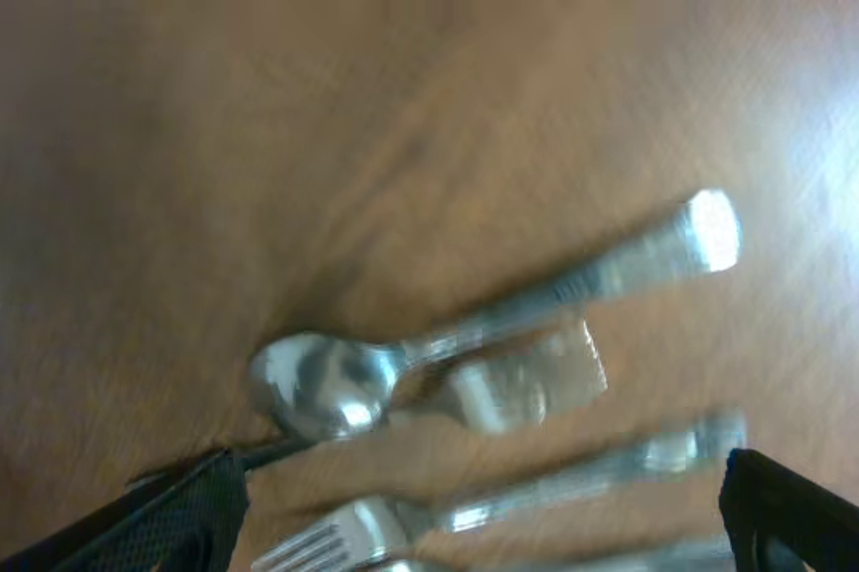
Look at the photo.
left or right the spoon at (317,383): left
the fork at (498,507) distance from fingertips: 12 cm
the spoon at (317,383) depth value: 20 cm
